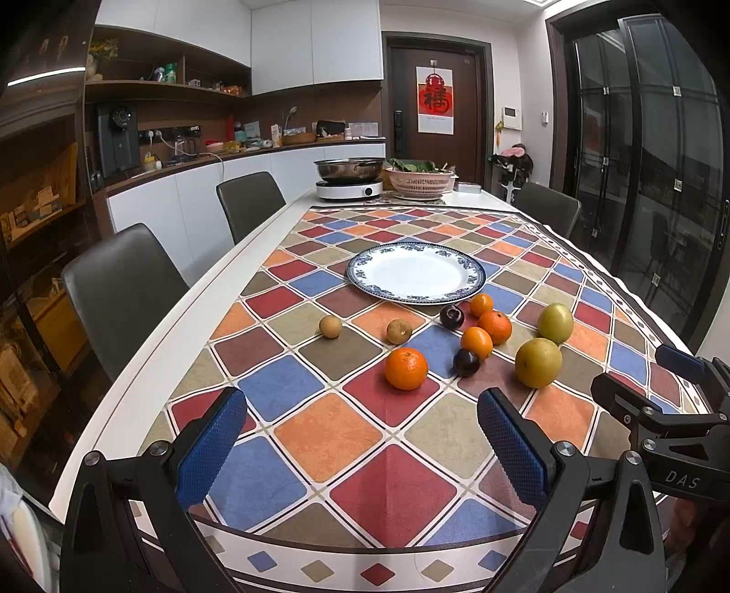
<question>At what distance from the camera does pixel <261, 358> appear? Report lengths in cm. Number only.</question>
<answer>29.3</answer>
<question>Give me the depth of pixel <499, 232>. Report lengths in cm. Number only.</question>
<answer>63.4</answer>
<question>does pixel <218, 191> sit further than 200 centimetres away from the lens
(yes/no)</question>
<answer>no</answer>
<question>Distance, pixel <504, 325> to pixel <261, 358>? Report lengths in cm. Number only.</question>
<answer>27.0</answer>
